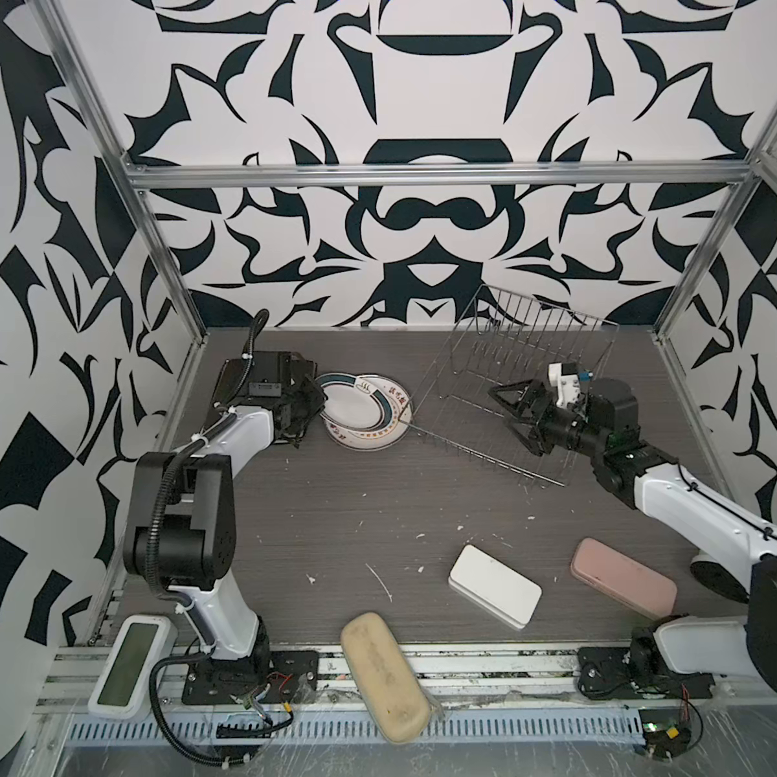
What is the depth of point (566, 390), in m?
0.80
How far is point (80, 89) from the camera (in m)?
0.82
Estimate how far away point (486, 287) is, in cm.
120.3
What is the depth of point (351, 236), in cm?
109.6
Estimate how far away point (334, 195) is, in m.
1.02
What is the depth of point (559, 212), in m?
1.05
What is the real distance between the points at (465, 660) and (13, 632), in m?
0.67
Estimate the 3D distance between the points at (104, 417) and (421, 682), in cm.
72.9
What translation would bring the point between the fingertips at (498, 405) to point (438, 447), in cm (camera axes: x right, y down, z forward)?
-9.3, 9.3, 15.2
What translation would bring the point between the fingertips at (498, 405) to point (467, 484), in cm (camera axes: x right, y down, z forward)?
-3.7, 16.3, 14.0
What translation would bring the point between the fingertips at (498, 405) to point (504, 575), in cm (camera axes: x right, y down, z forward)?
0.6, 28.1, -2.2
